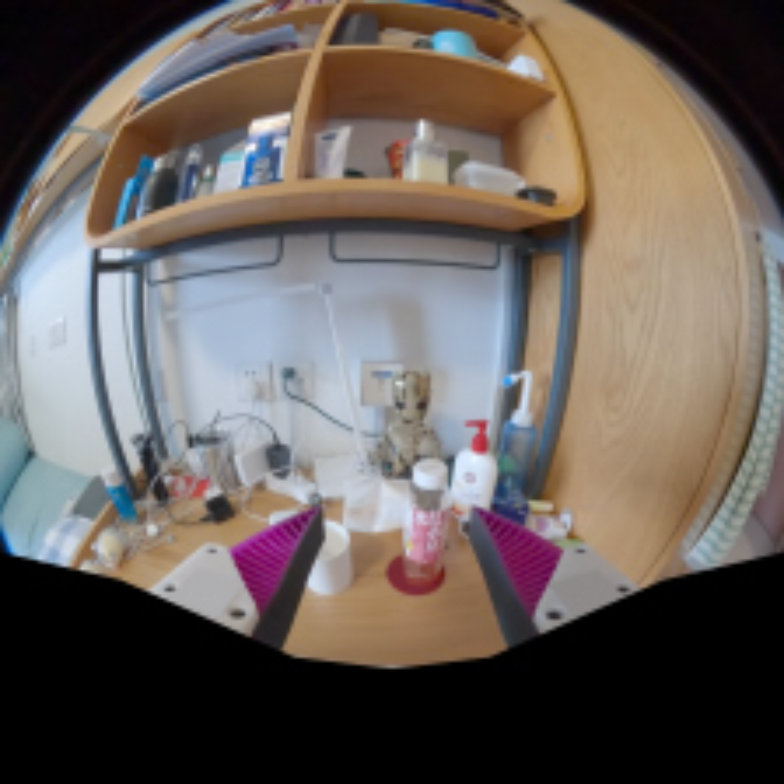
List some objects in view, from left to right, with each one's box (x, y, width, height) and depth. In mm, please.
- clear plastic bottle: [196, 164, 21, 36], 369 mm
- black power adapter: [203, 490, 31, 32], 457 mm
- black power adapter: [266, 444, 24, 36], 548 mm
- white cup: [308, 522, 46, 73], 331 mm
- white tube: [315, 126, 35, 52], 308 mm
- gold robot figurine: [378, 371, 63, 109], 538 mm
- red round coaster: [385, 556, 59, 39], 389 mm
- clear glass bottle: [402, 119, 46, 63], 291 mm
- clear plastic bottle: [402, 458, 46, 126], 319 mm
- white plastic container: [452, 420, 45, 105], 462 mm
- white plastic container: [455, 161, 70, 35], 315 mm
- blue spray bottle: [494, 371, 45, 133], 537 mm

